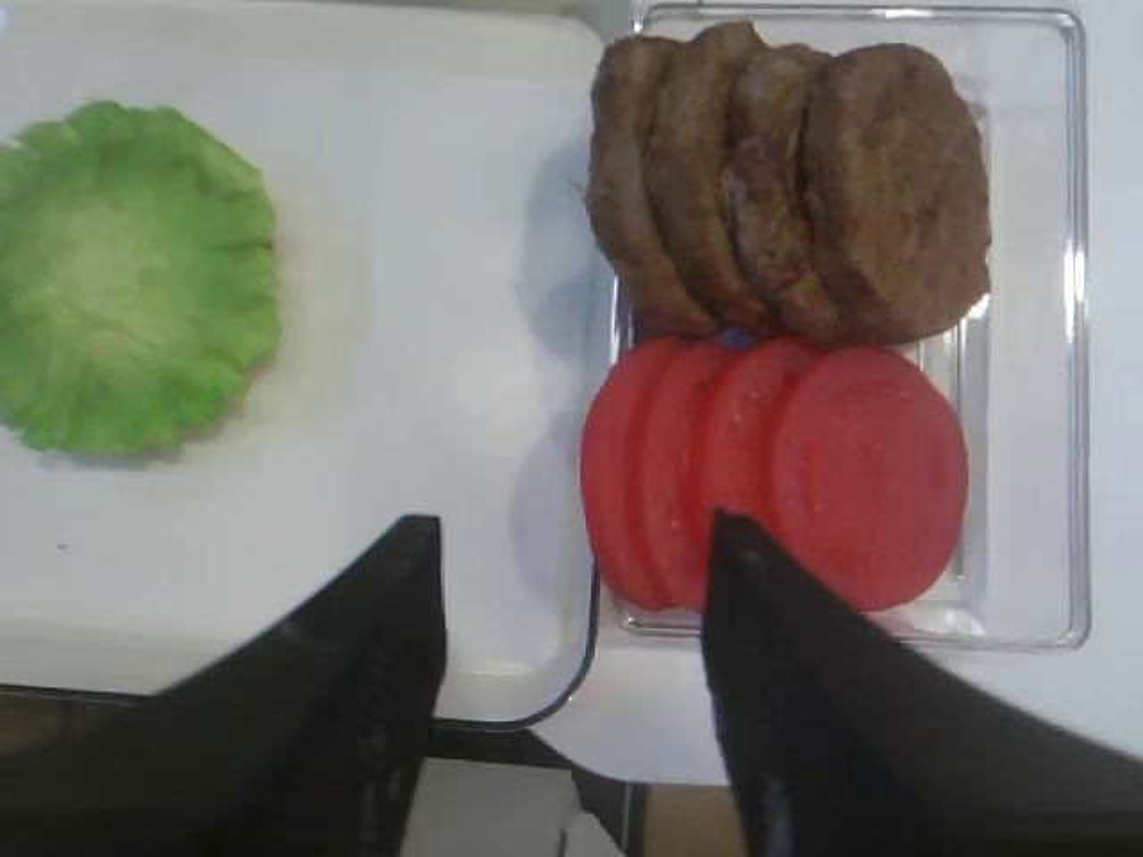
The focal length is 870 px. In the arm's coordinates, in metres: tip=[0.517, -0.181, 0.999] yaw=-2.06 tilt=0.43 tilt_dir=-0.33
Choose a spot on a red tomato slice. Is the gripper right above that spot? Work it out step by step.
Red tomato slice: pixel (867, 459)
Spot straight below the gripper: (599, 516)
Gap right in the image ≈ 0.081 m
Gap up in the image ≈ 0.016 m
Image right, in the arm's axes = (cos(yaw), sin(yaw)) = (cos(-2.06), sin(-2.06)) = (-0.470, -0.883)
Image up, in the arm's axes = (-sin(yaw), cos(yaw)) = (0.883, -0.470)
Move = gap right × image right + gap up × image up = 0.081 × (-0.470, -0.883) + 0.016 × (0.883, -0.470) = (-0.024, -0.079) m
Goal = tip + move = (0.517, -0.181) + (-0.024, -0.079) = (0.493, -0.260) m
Distance to move = √((-0.024)² + (-0.079)²) = 0.083 m
Lined up (within 0.02 m)? 0.083 ≥ 0.02, so no
